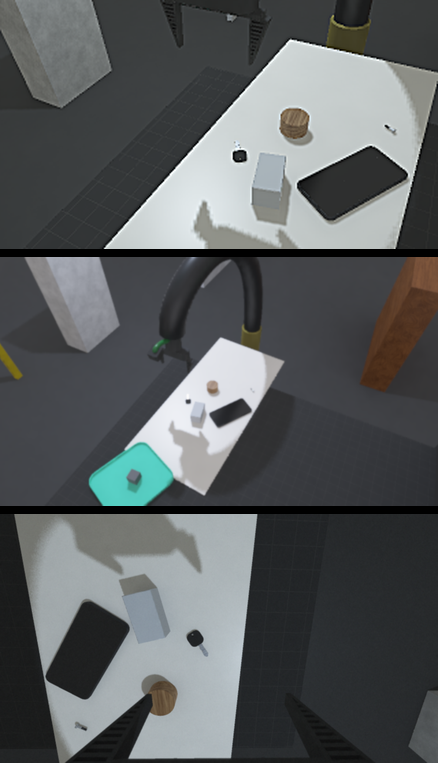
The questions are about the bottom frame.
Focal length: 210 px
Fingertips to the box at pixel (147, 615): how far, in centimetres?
16.6

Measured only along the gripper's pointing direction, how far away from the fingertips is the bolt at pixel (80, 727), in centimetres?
15.9

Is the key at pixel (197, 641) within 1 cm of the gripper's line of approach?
nope

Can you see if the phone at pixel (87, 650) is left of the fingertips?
yep

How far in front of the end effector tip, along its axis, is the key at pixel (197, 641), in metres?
0.169

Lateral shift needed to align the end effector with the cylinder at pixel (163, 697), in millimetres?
82 left

